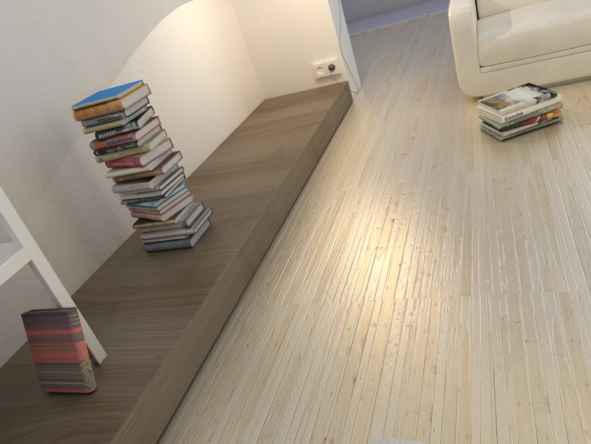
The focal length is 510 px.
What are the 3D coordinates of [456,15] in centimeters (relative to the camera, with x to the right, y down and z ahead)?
(92, -117, 291)

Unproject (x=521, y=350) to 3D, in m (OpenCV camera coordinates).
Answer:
(0.63, 0.36, 1.42)

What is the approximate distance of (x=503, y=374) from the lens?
1.36 m

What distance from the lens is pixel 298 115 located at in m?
3.46

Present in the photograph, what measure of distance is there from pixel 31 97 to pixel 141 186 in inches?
22.7

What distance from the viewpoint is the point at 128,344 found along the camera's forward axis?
1723 mm

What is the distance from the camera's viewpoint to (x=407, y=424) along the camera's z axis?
1.32 m

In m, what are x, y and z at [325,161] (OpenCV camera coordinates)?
(0.18, -0.36, 3.04)

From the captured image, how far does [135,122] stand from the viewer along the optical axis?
6.55ft

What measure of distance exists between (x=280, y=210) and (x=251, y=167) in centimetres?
47

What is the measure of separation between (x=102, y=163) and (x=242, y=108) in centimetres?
156

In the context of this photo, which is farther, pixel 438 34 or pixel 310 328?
pixel 438 34

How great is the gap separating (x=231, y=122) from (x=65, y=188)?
160 cm

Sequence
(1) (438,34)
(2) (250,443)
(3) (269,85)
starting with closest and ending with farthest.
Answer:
(2) (250,443) → (3) (269,85) → (1) (438,34)

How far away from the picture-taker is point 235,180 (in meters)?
2.75

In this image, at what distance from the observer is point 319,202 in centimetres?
260

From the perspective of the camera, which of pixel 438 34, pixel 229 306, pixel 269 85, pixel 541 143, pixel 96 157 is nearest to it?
pixel 229 306

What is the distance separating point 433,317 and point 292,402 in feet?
1.70

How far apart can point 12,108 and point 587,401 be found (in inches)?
84.6

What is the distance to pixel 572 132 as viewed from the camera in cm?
242

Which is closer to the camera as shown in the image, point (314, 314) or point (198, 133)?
point (314, 314)

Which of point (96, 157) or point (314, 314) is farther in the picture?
point (96, 157)

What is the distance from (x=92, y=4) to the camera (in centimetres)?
246
